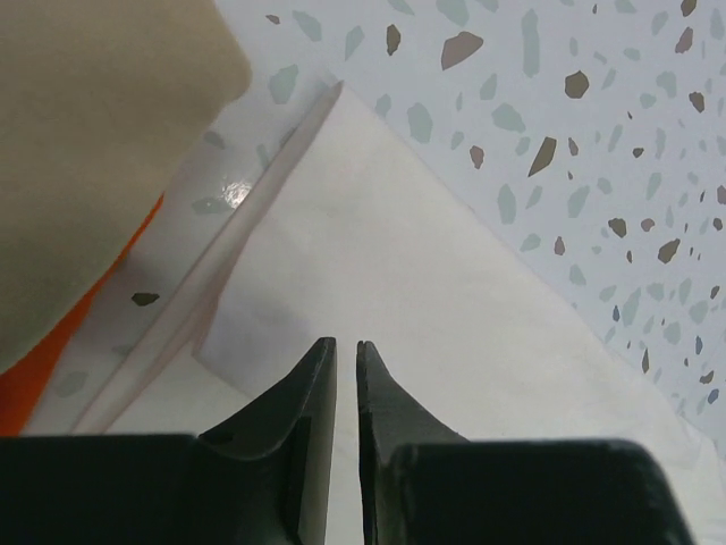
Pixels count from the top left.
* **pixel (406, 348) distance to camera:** 8.5 inches
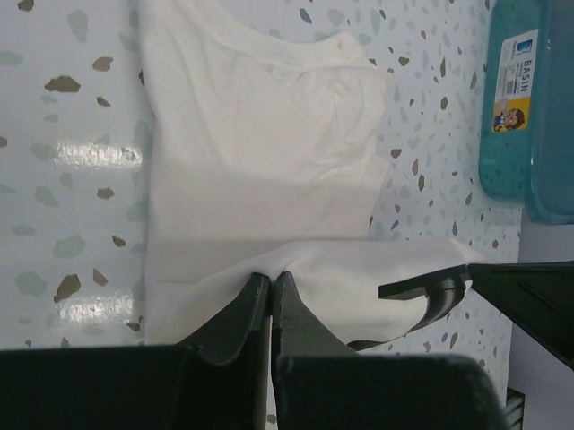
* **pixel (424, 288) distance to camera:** 8.1 inches
